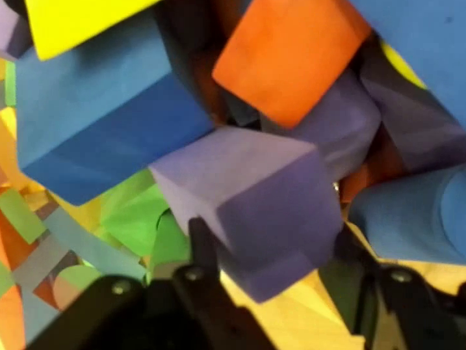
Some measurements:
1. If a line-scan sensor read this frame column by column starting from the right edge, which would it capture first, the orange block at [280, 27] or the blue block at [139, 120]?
the orange block
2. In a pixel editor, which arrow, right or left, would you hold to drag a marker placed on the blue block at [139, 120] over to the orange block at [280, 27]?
right
